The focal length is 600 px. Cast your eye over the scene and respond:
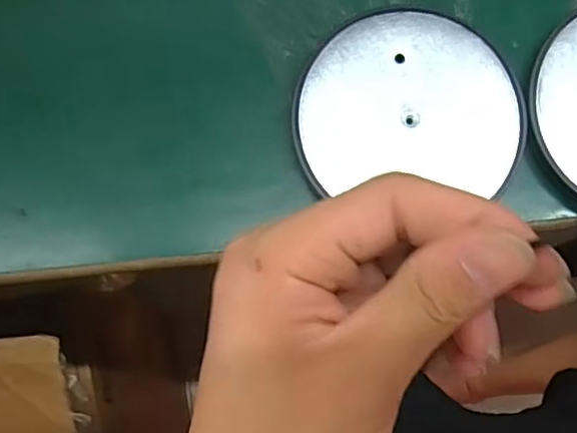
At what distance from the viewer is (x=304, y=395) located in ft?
0.483

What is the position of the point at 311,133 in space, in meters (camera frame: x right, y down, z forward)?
(0.011, -0.034, 0.261)

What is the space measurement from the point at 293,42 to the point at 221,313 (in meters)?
0.156

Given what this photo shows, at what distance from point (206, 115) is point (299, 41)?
0.053m

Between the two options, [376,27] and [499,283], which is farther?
[376,27]

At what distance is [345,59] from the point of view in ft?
0.874

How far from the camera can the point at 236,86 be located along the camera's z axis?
276mm

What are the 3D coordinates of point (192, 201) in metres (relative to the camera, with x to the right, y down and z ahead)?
(-0.041, -0.005, 0.270)

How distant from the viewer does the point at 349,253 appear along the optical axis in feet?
0.511

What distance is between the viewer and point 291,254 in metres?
0.154

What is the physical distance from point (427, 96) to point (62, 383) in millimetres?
253

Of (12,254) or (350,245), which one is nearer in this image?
(350,245)

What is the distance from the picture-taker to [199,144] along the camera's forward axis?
274 millimetres

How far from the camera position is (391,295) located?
15.3 cm

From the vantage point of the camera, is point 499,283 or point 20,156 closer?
point 499,283

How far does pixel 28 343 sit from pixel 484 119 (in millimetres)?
263

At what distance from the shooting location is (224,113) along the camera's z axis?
0.275m

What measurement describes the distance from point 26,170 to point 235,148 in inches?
3.50

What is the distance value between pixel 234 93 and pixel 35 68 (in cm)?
8.5

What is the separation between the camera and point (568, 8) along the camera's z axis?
0.273m

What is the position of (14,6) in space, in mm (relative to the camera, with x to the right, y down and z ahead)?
(-117, -88, 283)
